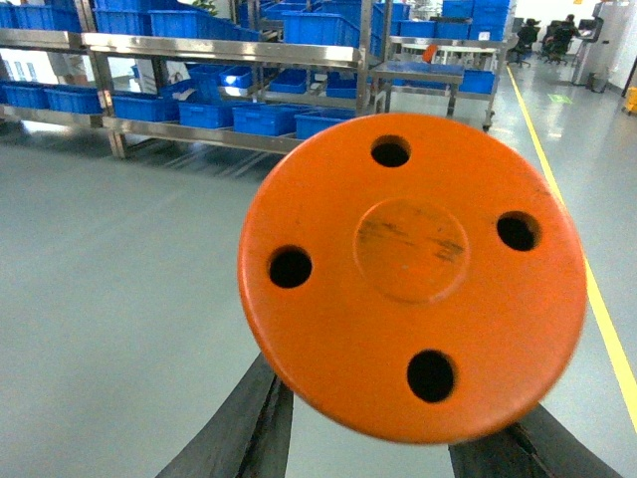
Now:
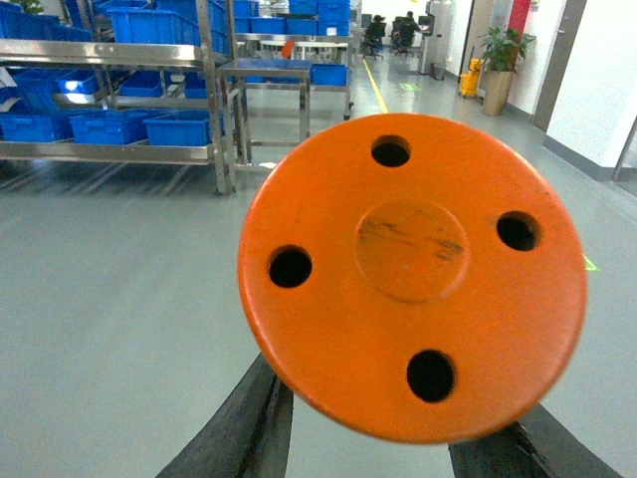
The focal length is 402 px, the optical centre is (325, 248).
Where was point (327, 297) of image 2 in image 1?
moved
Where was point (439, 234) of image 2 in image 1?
moved
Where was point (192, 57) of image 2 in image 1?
[349, 58]
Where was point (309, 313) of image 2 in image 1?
moved
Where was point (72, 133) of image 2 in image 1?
[232, 122]
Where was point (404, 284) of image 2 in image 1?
moved
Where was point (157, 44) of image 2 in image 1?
[320, 45]
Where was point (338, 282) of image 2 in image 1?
moved
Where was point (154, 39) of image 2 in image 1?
[318, 40]
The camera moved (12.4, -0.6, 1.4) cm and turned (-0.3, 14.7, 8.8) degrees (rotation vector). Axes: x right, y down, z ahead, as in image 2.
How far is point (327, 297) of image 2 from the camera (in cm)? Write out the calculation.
In image 1: it moved, so can't triangulate
Depth by eye ≈ 7.8 cm
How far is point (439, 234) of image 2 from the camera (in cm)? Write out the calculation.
In image 1: it moved, so can't triangulate
Depth by eye ≈ 8.0 cm
